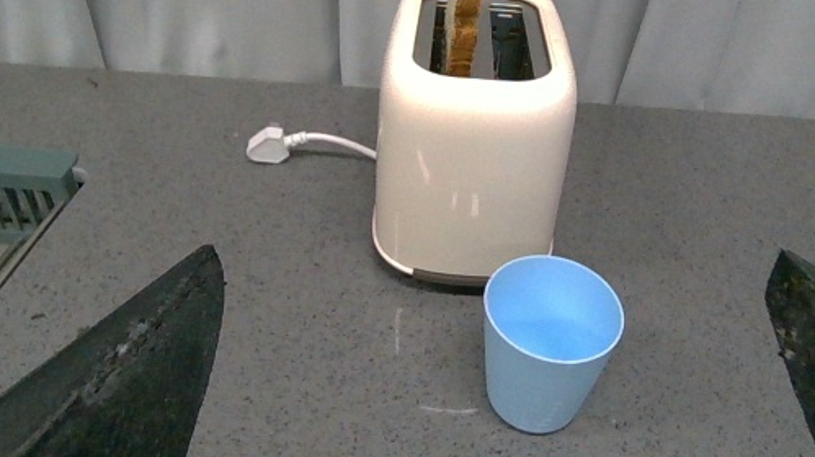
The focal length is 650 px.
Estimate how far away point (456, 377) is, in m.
0.414
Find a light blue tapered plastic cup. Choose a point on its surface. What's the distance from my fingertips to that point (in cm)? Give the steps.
Where the fingertips would meet: at (496, 269), depth: about 10.2 cm
Light blue tapered plastic cup: at (552, 312), depth: about 40.9 cm
Ahead = object depth - fingertip depth = 40.9 - 10.2 = 30.7 cm
Right of the fingertips: about 6.7 cm
Down from the fingertips: about 8.3 cm
Total distance = sqrt(ahead^2 + right^2 + down^2) = sqrt(30.7^2 + 6.7^2 + 8.3^2) = 32.5 cm
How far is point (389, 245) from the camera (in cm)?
46.3
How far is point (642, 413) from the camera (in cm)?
39.9
